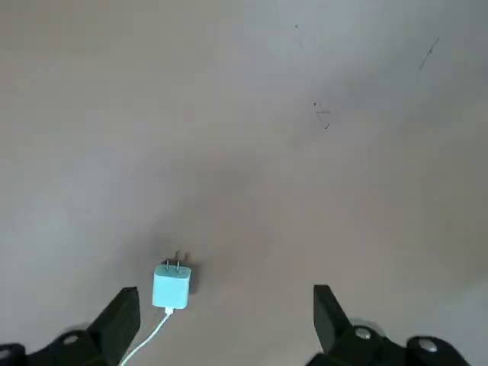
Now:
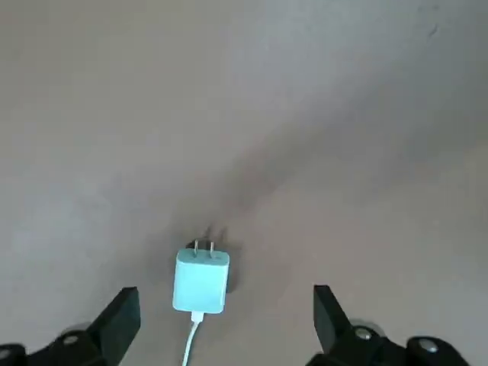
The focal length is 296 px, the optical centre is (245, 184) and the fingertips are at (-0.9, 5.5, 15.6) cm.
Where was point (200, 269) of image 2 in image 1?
[169, 280]
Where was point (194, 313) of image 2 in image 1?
[166, 308]
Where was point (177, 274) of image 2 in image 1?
[154, 283]
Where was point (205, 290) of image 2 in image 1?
[174, 294]
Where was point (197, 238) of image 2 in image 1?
[168, 258]
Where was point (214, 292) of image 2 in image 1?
[180, 295]
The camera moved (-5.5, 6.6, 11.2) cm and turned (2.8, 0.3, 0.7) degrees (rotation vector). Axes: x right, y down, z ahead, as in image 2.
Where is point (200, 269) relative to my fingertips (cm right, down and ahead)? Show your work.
Match in image 1: (169, 280)
Lens distortion: small
With the camera's turn undone = (169, 280) rotated by (-2.8, -0.3, -0.7) degrees = (167, 297)
Shift in x = 167 − 200 = -33 px
Pixels from centre = 167 − 245 = -78 px
Depth = (focal length × move right − pixels from centre × move ahead) ÷ shift = (296 × (-5.5) − (-78) × 11.2) ÷ (-33) = (-1628 − (-873.6)) ÷ (-33) = -754.4 ÷ (-33) = 22.9 cm
Right of the camera = (x − centre x) × depth ÷ focal length = (200 − 245) × 22.9 ÷ 296 = -3.5 cm
Down from the camera = (y − centre y) × depth ÷ focal length = (269 − 184) × 22.9 ÷ 296 = 6.6 cm
Offset = (right, down, depth) − fingertips = (-3.5, 6.6, 22.9) − (-0.9, 5.5, 15.6) = (-2.6, 1.1, 7.3) cm
Between the fingers? no
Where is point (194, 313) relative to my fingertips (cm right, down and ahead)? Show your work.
Match in image 1: (166, 308)
Lens distortion: small
With the camera's turn undone = (166, 308) rotated by (-2.8, -0.3, -0.7) degrees = (164, 327)
Shift in x = 164 − 194 = -30 px
Pixels from centre = 164 − 245 = -81 px
Depth = (focal length × move right − pixels from centre × move ahead) ÷ shift = (296 × (-5.5) − (-81) × 11.2) ÷ (-30) = (-1628 − (-907.2)) ÷ (-30) = -720.8 ÷ (-30) = 24.0 cm
Right of the camera = (x − centre x) × depth ÷ focal length = (194 − 245) × 24.0 ÷ 296 = -4.1 cm
Down from the camera = (y − centre y) × depth ÷ focal length = (313 − 184) × 24.0 ÷ 296 = 10.5 cm
Offset = (right, down, depth) − fingertips = (-4.1, 10.5, 24.0) − (-0.9, 5.5, 15.6) = (-3.2, 5.0, 8.4) cm
Between the fingers? no
